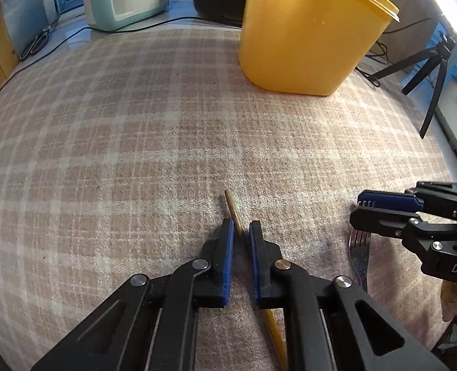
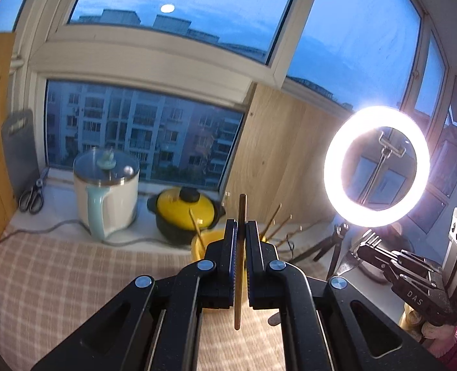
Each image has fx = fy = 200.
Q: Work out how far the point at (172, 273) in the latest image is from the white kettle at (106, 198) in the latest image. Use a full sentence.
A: The straight-line distance between the point at (172, 273) in the latest image and the white kettle at (106, 198) in the latest image is 21.1 cm.
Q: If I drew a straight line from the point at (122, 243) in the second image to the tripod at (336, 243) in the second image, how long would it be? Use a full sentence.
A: The estimated distance from the tripod at (336, 243) in the second image to the point at (122, 243) in the second image is 51.2 cm.
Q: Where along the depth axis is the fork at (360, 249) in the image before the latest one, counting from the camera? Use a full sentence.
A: The distance from the camera to the fork at (360, 249) in the image before the latest one is 13.4 cm.
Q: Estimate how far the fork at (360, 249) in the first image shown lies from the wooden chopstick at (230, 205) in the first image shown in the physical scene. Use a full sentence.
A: As the crow flies, the wooden chopstick at (230, 205) in the first image shown to the fork at (360, 249) in the first image shown is 11.5 cm.
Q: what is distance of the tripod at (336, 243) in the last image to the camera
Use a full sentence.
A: The tripod at (336, 243) in the last image has a depth from the camera of 42.2 cm.
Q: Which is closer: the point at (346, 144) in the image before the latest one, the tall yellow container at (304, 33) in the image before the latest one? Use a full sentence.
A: The point at (346, 144) in the image before the latest one and the tall yellow container at (304, 33) in the image before the latest one differ in depth, and the closer of them is the tall yellow container at (304, 33) in the image before the latest one.
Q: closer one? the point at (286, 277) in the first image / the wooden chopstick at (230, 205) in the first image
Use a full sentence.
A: Depth-wise, of the point at (286, 277) in the first image and the wooden chopstick at (230, 205) in the first image, the nearer is the point at (286, 277) in the first image.
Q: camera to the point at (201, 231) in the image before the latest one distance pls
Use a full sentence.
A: Judging by eye, the point at (201, 231) in the image before the latest one is 12.7 cm from the camera.
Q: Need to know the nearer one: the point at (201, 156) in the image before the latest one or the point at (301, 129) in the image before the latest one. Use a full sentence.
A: Of the point at (301, 129) in the image before the latest one and the point at (201, 156) in the image before the latest one, the one nearer the lens is the point at (201, 156) in the image before the latest one.
